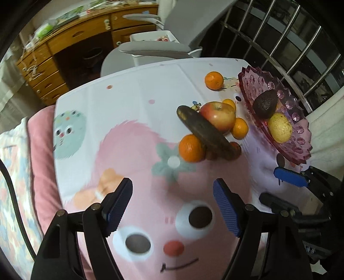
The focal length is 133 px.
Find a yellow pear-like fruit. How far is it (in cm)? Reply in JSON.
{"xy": [279, 128], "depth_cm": 22.0}
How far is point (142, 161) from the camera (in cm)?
21.5
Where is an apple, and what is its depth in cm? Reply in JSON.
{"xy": [218, 117], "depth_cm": 19.9}
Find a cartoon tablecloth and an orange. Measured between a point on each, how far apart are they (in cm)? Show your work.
Cartoon tablecloth: pixel (133, 112), depth ≈ 24.6 cm
Orange: pixel (191, 149), depth ≈ 19.3 cm
Gap across the image ≈ 12.5 cm
Depth gap = 24.6 - 19.3 = 5.3 cm
Distance = √(gap across the image² + depth gap²) = √(12.5² + 5.3²) = 13.6 cm
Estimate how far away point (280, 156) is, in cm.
25.2
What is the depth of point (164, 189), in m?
0.203
